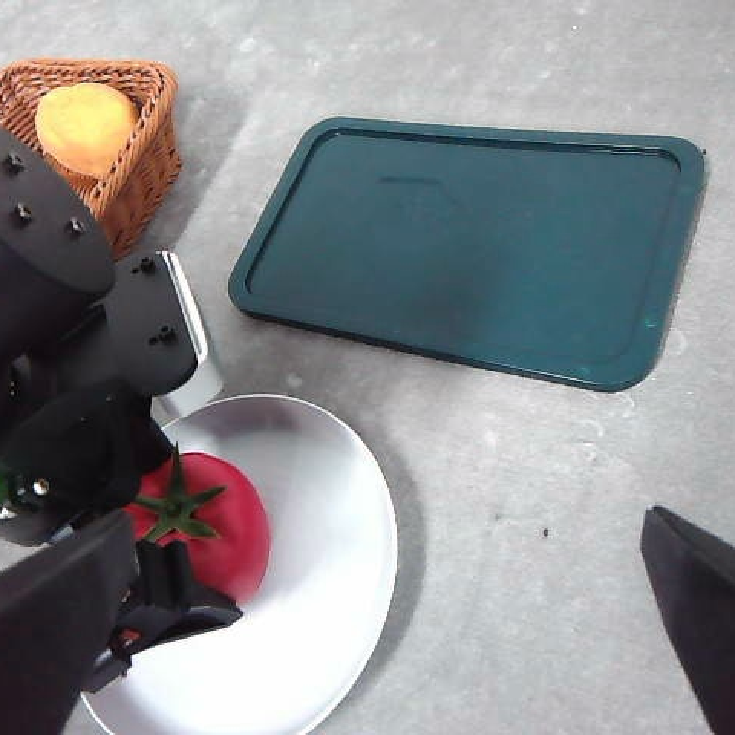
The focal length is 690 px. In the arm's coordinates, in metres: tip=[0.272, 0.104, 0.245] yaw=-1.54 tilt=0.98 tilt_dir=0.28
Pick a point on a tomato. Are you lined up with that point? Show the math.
Tomato: pixel (196, 501)
Going straight down, the gripper lands at: (561, 694)
Gap right in the image ≈ -0.138 m
Gap up in the image ≈ 0.072 m
Image right, in the arm's axes = (cos(yaw), sin(yaw)) = (cos(-1.54), sin(-1.54)) = (0.031, -1.000)
Image up, in the arm's axes = (-sin(yaw), cos(yaw)) = (1.000, 0.031)
Move = gap right × image right + gap up × image up = -0.138 × (0.031, -1.000) + 0.072 × (1.000, 0.031) = (0.068, 0.140) m
New position = tip + move = (0.272, 0.104) + (0.068, 0.140) = (0.340, 0.244) m
Length of the move = √(0.068² + 0.140²) = 0.156 m
Lined up (within 0.02 m)? 0.156 ≥ 0.02, so no
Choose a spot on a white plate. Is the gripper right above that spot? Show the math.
White plate: pixel (271, 674)
Going straight down, the gripper lands at: (561, 694)
Gap right in the image ≈ -0.133 m
Gap up in the image ≈ 0.012 m
Image right, in the arm's axes = (cos(yaw), sin(yaw)) = (cos(-1.54), sin(-1.54)) = (0.031, -1.000)
Image up, in the arm's axes = (-sin(yaw), cos(yaw)) = (1.000, 0.031)
Move = gap right × image right + gap up × image up = -0.133 × (0.031, -1.000) + 0.012 × (1.000, 0.031) = (0.008, 0.133) m
New position = tip + move = (0.272, 0.104) + (0.008, 0.133) = (0.280, 0.237) m
Length of the move = √(0.008² + 0.133²) = 0.133 m
Lined up (within 0.02 m)? 0.133 ≥ 0.02, so no
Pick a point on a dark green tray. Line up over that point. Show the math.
Dark green tray: pixel (516, 251)
Going straight down, the gripper lands at: (561, 694)
Gap right in the image ≈ 0.008 m, after correcting for the viewing angle (in raw pixels, the point is left of the landing spot)
Gap up in the image ≈ 0.229 m
Image right, in the arm's axes = (cos(yaw), sin(yaw)) = (cos(-1.54), sin(-1.54)) = (0.031, -1.000)
Image up, in the arm's axes = (-sin(yaw), cos(yaw)) = (1.000, 0.031)
Move = gap right × image right + gap up × image up = 0.008 × (0.031, -1.000) + 0.229 × (1.000, 0.031) = (0.229, -0.001) m
New position = tip + move = (0.272, 0.104) + (0.229, -0.001) = (0.501, 0.103) m
Length of the move = √(0.229² + (-0.001)²) = 0.229 m
Lined up already (within 0.02 m)? 0.229 ≥ 0.02, so no
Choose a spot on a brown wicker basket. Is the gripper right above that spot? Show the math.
Brown wicker basket: pixel (124, 198)
Going straight down, the gripper lands at: (561, 694)
Gap right in the image ≈ -0.242 m
Gap up in the image ≈ 0.307 m
Image right, in the arm's axes = (cos(yaw), sin(yaw)) = (cos(-1.54), sin(-1.54)) = (0.031, -1.000)
Image up, in the arm's axes = (-sin(yaw), cos(yaw)) = (1.000, 0.031)
Move = gap right × image right + gap up × image up = -0.242 × (0.031, -1.000) + 0.307 × (1.000, 0.031) = (0.299, 0.252) m
New position = tip + move = (0.272, 0.104) + (0.299, 0.252) = (0.571, 0.356) m
Length of the move = √(0.299² + 0.252²) = 0.391 m
Lined up (within 0.02 m)? 0.391 ≥ 0.02, so no
